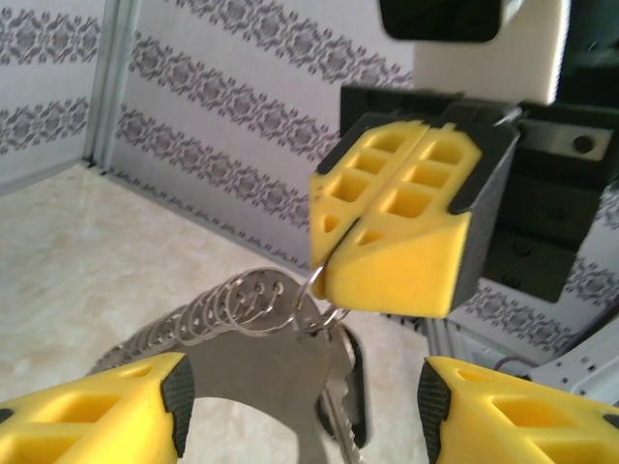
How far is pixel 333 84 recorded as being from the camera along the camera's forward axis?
2.042 ft

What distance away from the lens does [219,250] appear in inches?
25.47

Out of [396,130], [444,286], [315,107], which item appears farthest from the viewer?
[315,107]

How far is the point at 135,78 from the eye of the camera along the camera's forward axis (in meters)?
0.68

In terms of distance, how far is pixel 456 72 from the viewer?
0.14 metres

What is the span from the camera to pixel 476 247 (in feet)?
0.37

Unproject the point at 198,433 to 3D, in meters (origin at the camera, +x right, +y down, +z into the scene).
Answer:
(-0.107, 0.203, 0.387)

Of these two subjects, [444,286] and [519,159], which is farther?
[519,159]

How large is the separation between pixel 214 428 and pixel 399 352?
34.4 cm

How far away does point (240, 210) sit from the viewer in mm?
758

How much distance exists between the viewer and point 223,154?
712 millimetres

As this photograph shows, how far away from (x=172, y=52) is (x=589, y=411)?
2.394ft

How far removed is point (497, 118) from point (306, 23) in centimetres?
55.7

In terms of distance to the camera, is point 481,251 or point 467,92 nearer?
point 481,251

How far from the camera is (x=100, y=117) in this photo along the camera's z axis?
0.70m

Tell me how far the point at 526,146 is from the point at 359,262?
8.5 centimetres

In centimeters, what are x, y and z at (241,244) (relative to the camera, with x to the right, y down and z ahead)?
(-12.4, 1.8, 76.6)
